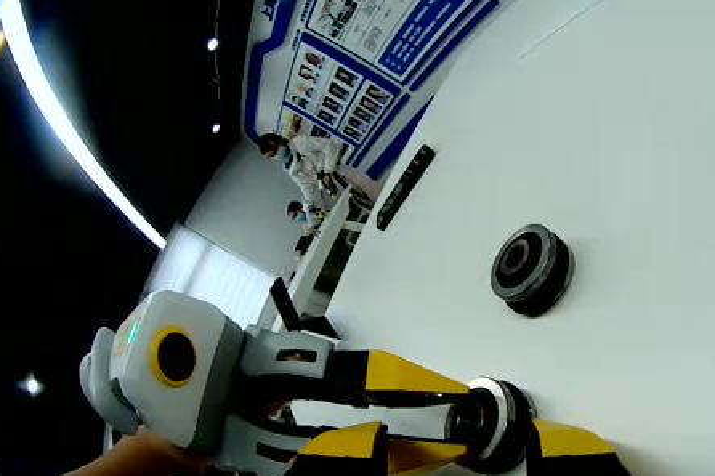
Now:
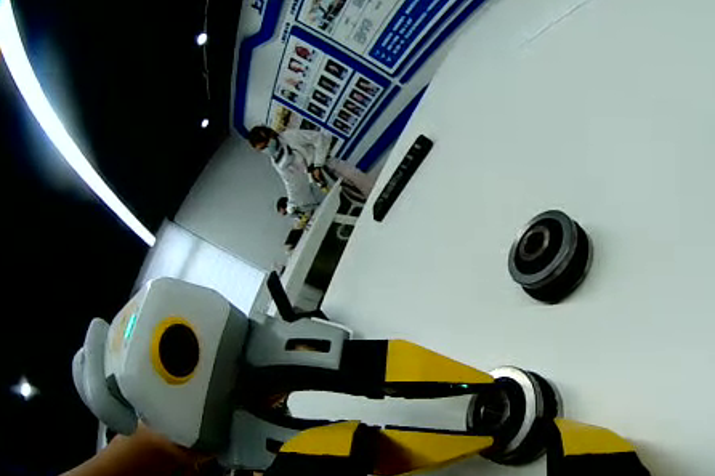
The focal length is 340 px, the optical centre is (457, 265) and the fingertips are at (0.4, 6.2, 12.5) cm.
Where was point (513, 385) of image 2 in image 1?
[488, 395]
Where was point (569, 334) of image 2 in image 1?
[548, 345]
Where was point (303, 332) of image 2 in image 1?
[293, 343]
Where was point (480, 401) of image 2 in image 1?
[456, 411]
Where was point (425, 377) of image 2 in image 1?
[401, 386]
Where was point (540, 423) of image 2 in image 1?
[512, 432]
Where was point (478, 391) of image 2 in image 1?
[455, 401]
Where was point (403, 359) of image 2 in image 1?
[381, 369]
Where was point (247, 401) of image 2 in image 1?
[240, 407]
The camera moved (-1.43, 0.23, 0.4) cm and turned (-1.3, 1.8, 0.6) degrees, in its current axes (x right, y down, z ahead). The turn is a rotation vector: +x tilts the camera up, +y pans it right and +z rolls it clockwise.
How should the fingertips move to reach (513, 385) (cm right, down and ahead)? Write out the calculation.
Same point in image 1: (488, 395)
Lens distortion: small
Without the rotation = (488, 395) rotated by (1.3, -1.8, -0.6) degrees = (478, 386)
Disparity in x = 478 − 513 = -35 px
Pixels from centre = 478 − 457 = 21 px
Depth = (focal length × move right − pixels from centre × move ahead) / disparity = (340 × (-1.43) − 21 × 0.4) / (-35) = (-486.2 − 8.4) / (-35) = -494.6 / (-35) = 14.1 cm
Right of the camera ≈ 2.5 cm
Down from the camera ≈ 5.3 cm
From the fingertips = (right, down, depth) − fingertips = (2.5, 5.3, 14.1) − (0.4, 6.2, 12.5) = (2.1, -0.9, 1.6) cm
Between the fingers? no
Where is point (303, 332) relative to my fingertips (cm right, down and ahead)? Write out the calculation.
Same point in image 1: (293, 343)
Lens distortion: too large to triangulate
Depth ≈ 15.6 cm
Right of the camera ≈ -7.7 cm
Down from the camera ≈ 3.4 cm
From the fingertips = (right, down, depth) − fingertips = (-7.7, 3.4, 15.6) − (0.4, 6.2, 12.5) = (-8.1, -2.8, 3.1) cm
Between the fingers? no
